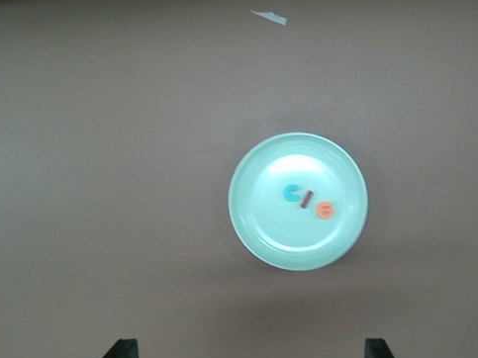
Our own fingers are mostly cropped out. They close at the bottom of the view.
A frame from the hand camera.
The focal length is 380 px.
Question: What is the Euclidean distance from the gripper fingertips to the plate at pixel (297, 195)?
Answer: 40.7 centimeters

